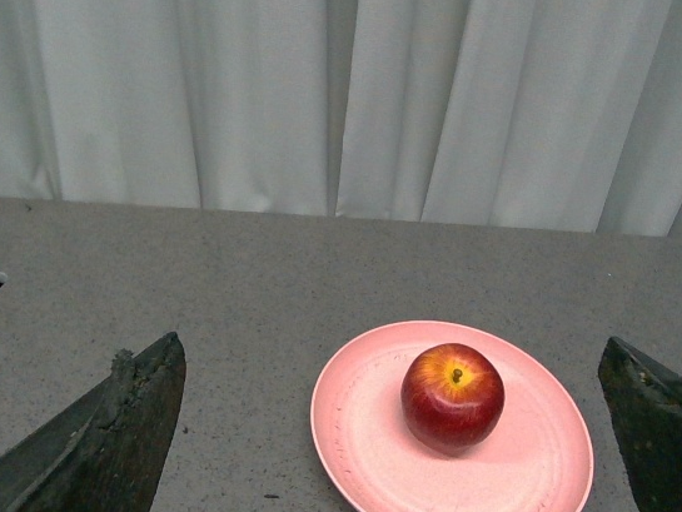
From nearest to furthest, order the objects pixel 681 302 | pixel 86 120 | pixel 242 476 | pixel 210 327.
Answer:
pixel 242 476
pixel 210 327
pixel 681 302
pixel 86 120

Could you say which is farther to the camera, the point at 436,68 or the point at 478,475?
the point at 436,68

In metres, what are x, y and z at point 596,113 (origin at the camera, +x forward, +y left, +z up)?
(0.646, -0.332, 0.186)

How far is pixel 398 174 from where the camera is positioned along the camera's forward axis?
71.5 cm

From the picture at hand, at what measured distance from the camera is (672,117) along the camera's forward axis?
65.7 centimetres

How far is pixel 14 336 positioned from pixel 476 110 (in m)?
0.589

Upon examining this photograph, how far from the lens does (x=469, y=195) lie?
71.7 cm

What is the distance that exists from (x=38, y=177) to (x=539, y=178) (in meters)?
0.737

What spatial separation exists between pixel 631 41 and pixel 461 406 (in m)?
0.507

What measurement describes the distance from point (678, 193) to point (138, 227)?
2.510ft

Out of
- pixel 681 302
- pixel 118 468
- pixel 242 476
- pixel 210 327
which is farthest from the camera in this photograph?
pixel 681 302

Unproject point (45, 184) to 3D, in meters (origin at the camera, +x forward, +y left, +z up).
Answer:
(0.756, 0.449, 0.109)

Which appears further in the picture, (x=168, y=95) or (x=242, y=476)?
(x=168, y=95)

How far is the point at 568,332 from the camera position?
54.8 centimetres

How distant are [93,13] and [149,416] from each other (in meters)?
0.665

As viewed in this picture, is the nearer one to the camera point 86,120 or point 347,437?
point 347,437

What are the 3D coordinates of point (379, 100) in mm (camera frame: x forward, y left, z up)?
(644, -50, 200)

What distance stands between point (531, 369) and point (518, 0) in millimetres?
415

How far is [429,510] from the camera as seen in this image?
1.179 feet

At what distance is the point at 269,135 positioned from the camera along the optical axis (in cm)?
68.4

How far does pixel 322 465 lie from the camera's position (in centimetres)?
39.2

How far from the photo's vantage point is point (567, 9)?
23.02 inches

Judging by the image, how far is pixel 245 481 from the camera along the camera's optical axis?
0.377m
